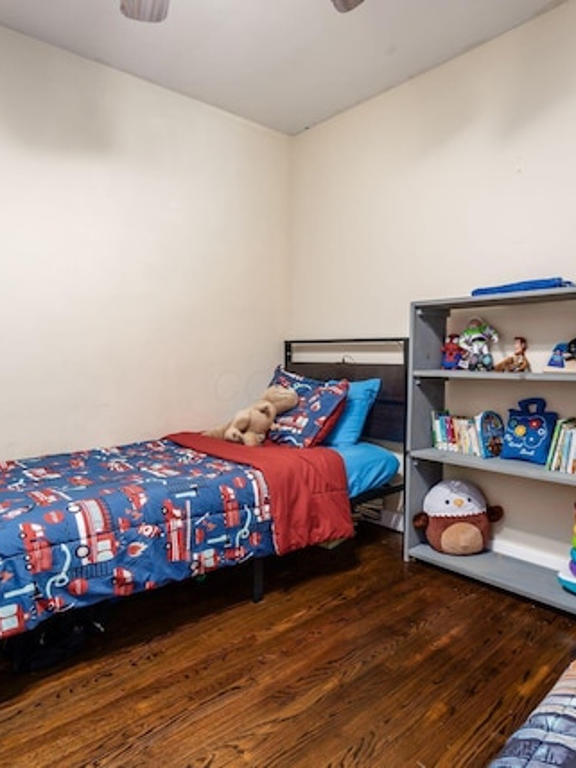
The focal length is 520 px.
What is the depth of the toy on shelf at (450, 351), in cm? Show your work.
Edge pixels: (453, 333), (452, 369)
Actual span ≈ 18.2 cm
Apparent span = √((453 − 452)² + (369 − 333)²) = 36 px
Depth = focal length × actual span / apparent span = 520 × 18.2 / 36 = 262.9 cm
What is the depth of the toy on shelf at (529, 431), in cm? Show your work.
Edge pixels: (537, 397), (524, 462)
Actual span ≈ 30.4 cm
Apparent span = √((537 − 524)² + (462 − 397)²) = 66 px
Depth = focal length × actual span / apparent span = 520 × 30.4 / 66 = 239.5 cm
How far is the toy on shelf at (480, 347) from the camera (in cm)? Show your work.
Edge pixels: (478, 318), (478, 371)
Actual span ≈ 25.7 cm
Apparent span = 371 − 318 = 53 px
Depth = focal length × actual span / apparent span = 520 × 25.7 / 53 = 252.2 cm
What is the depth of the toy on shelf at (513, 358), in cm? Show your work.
Edge pixels: (493, 367), (530, 367)
Actual span ≈ 17.3 cm
Apparent span = 530 − 493 = 37 px
Depth = focal length × actual span / apparent span = 520 × 17.3 / 37 = 243.1 cm
